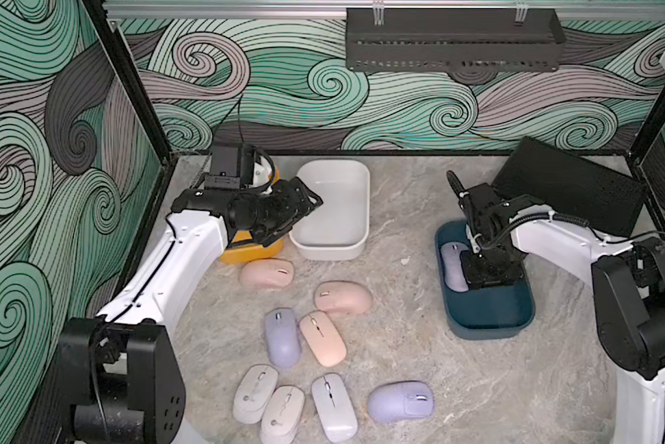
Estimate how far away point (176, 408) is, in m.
0.485
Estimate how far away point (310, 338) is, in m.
0.911
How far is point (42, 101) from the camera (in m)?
0.837
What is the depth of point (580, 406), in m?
0.848
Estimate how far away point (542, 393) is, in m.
0.862
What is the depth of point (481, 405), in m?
0.849
